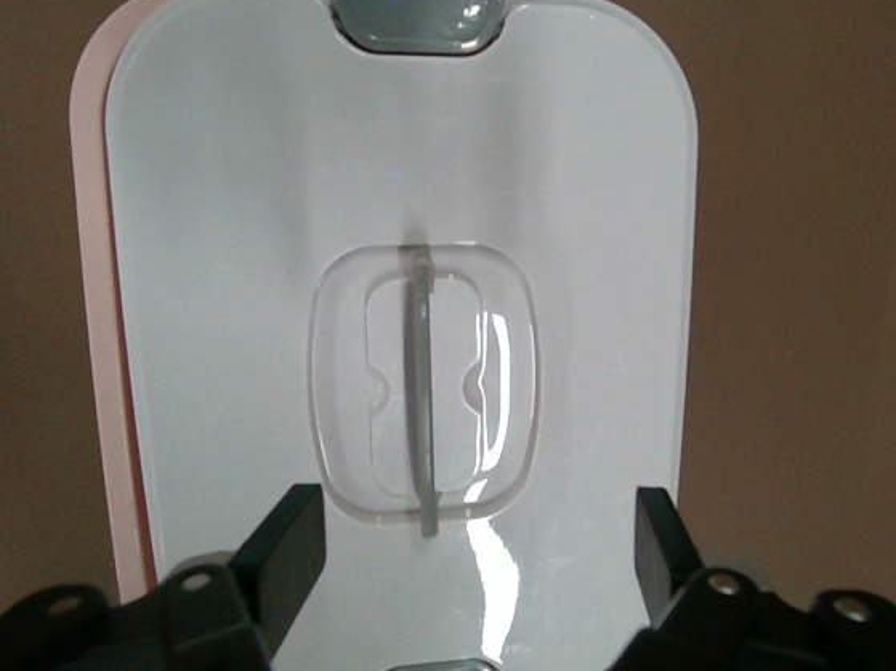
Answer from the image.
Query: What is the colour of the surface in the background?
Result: Brown
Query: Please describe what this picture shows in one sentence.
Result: The picture shows a white, rounded rectangular lid-like object with a pale pink edge and a raised grey bar in a central recess, seen from above between two black gripper jaws against a brown surface.
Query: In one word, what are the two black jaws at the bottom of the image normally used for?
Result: Gripping
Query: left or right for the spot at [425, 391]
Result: left
